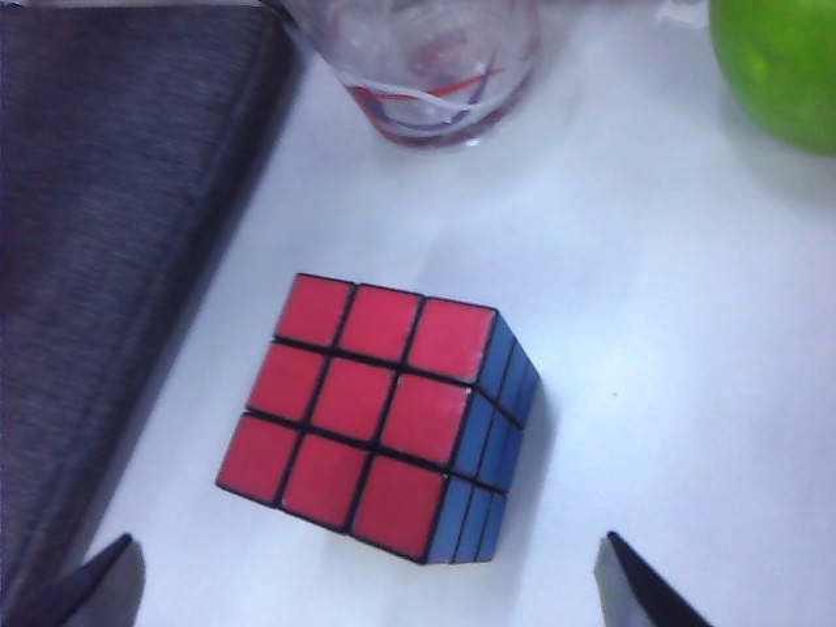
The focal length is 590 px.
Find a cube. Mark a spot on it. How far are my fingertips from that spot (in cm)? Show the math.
Where the fingertips would meet: at (370, 542), depth ~ 9.6 cm
Cube: at (382, 427), depth ~ 13.3 cm
Forward = object depth - fingertip depth = 13.3 - 9.6 = 3.7 cm
Right of the fingertips ~ -0.1 cm
Down from the fingertips ~ -1.1 cm
Total distance = sqrt(forward**2 + right**2 + down**2) = sqrt(3.7**2 + (-0.1)**2 + (-1.1)**2) = 3.9 cm
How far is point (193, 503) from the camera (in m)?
0.207
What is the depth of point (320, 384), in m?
0.143
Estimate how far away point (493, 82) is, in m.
0.201
